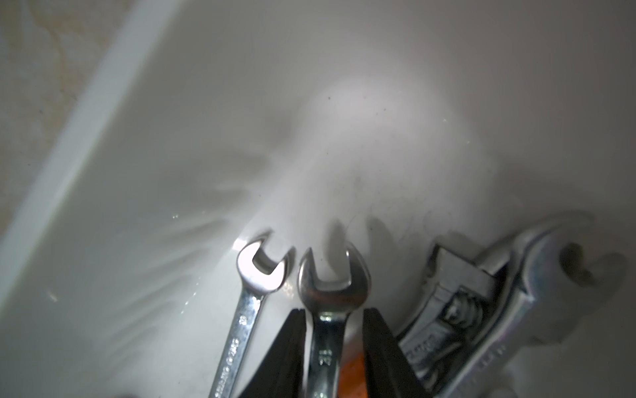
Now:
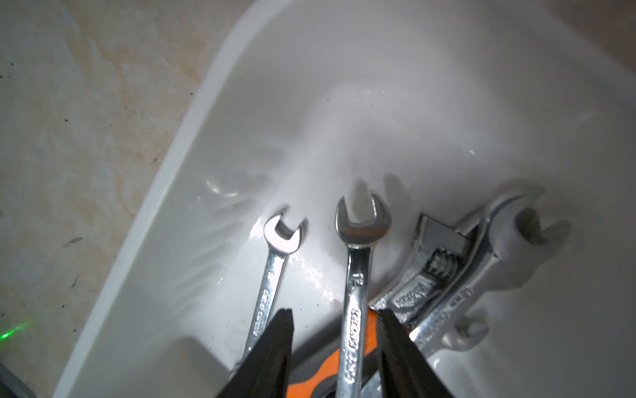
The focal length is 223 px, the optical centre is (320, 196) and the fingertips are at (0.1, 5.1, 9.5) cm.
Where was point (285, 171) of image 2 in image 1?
[269, 184]
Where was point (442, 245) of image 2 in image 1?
[463, 286]
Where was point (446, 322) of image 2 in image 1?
[470, 389]
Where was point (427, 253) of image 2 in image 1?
[444, 296]
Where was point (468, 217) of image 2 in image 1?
[497, 248]
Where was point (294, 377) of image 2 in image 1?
out of view
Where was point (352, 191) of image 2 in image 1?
[353, 217]
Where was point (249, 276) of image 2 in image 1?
[214, 317]
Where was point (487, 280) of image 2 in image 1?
[522, 334]
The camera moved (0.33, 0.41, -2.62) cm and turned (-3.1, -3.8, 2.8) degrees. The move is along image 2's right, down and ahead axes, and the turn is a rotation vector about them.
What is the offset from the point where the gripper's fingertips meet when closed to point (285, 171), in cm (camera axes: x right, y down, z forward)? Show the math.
Same point in image 1: (269, 184)
Lens distortion: small
With the camera's turn undone = (269, 184) rotated by (3.1, 3.8, -2.8) degrees = (283, 174)
Parallax in y = 174 − 171 = 3 px, too small to triangulate
Estimated depth ≈ 12.4 cm
Right of the camera = (x − centre x) × depth / focal length = (285 − 320) × 12.4 / 223 = -1.9 cm
Down from the camera = (y − centre y) × depth / focal length = (171 − 196) × 12.4 / 223 = -1.4 cm
Offset = (right, down, depth) − fingertips = (-1.9, -1.4, 12.4) − (0.1, 5.1, 9.5) = (-2.0, -6.5, 2.9) cm
Would the fingertips close on that exact spot? no
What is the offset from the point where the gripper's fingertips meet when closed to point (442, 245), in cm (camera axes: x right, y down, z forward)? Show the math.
Same point in image 1: (463, 286)
Lens distortion: small
With the camera's turn undone = (463, 286) rotated by (3.1, 3.8, -2.8) degrees = (486, 269)
Parallax in x = 486 − 442 = 44 px
Pixels from centre = 486 − 320 = 166 px
Depth = (focal length × move right − pixels from centre × move ahead) / parallax = (223 × 0.33 − 166 × (-2.62)) / 44 = (73.59 − (-434.92)) / 44 = 508.51 / 44 = 11.6 cm
Right of the camera ≈ 6.3 cm
Down from the camera ≈ 2.4 cm
Offset = (right, down, depth) − fingertips = (6.3, 2.4, 11.6) − (0.1, 5.1, 9.5) = (6.2, -2.7, 2.1) cm
Would the fingertips close on that exact spot? no
